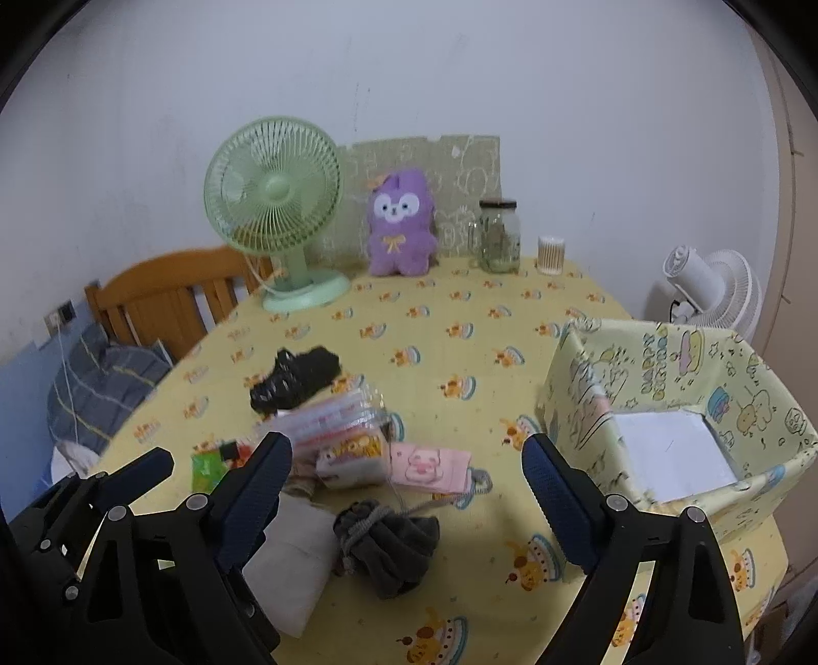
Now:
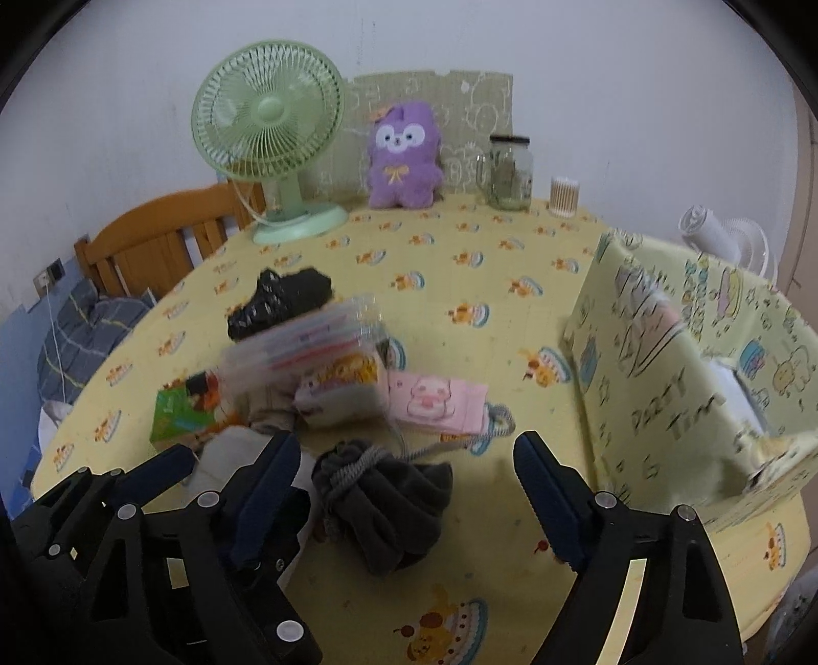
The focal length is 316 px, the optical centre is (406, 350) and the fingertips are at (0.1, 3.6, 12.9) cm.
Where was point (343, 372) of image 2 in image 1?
[354, 447]
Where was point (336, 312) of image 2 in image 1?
[346, 400]
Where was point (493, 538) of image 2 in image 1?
[472, 571]
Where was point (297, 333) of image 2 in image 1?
[315, 416]
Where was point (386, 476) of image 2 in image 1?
[389, 527]
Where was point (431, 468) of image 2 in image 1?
[423, 520]
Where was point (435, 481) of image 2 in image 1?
[426, 530]
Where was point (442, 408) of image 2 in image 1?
[433, 473]
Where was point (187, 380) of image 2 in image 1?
[219, 447]
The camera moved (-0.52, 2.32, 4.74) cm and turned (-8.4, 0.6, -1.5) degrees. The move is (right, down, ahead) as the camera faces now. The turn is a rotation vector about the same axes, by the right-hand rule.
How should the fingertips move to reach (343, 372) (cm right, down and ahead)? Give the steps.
In image 1: (354, 447)
Lens distortion: too large to triangulate
Estimated depth ≈ 16.6 cm
Right of the camera = (x - centre x) × depth / focal length = (343 - 406) × 16.6 / 316 = -3.3 cm
Down from the camera = (y - centre y) × depth / focal length = (372 - 350) × 16.6 / 316 = 1.2 cm
Offset = (right, down, depth) - fingertips = (-3.3, 1.2, 16.6) - (0.1, 3.6, 12.9) = (-3.4, -2.4, 3.7) cm
Between the fingers? no
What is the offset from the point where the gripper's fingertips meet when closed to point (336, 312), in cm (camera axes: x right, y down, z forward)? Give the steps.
In image 1: (346, 400)
Lens distortion: small
With the camera's turn undone = (346, 400) rotated by (8.4, -0.6, 1.5) degrees = (343, 352)
Parallax in y = 352 - 312 = 40 px
Pixels from centre = 352 - 350 = 2 px
Depth = (focal length × move down - pixels from centre × move ahead) / parallax = (316 × 2.32 - 2 × 4.74) / 40 = (733.12 - 9.48) / 40 = 723.64 / 40 = 18.1 cm
Right of the camera ≈ -4.1 cm
Down from the camera ≈ -2.3 cm
Offset = (right, down, depth) - fingertips = (-4.1, -2.3, 18.1) - (0.1, 3.6, 12.9) = (-4.2, -5.9, 5.2) cm
Between the fingers? no
